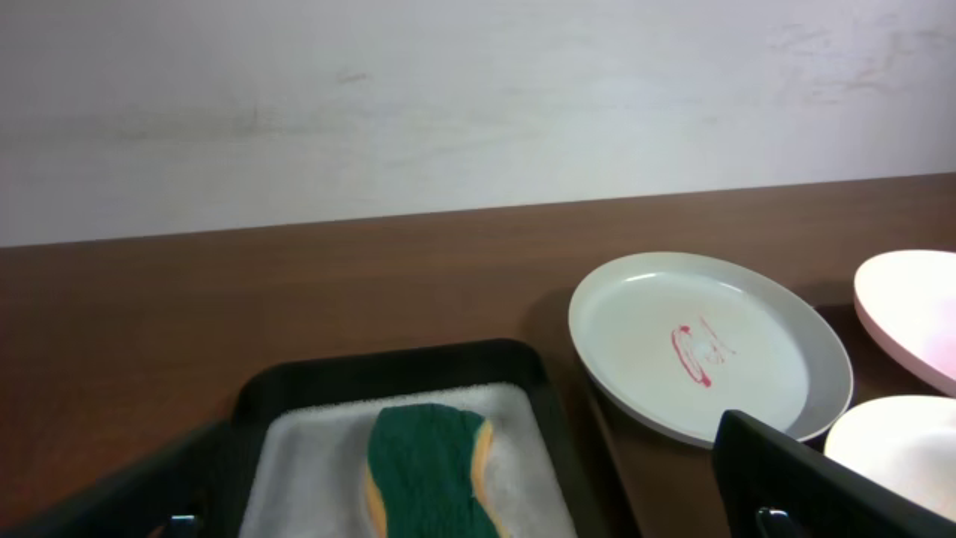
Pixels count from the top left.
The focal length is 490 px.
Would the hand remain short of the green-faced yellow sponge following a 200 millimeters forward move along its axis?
no

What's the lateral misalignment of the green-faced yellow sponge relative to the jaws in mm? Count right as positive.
-29

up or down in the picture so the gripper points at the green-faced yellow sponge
down

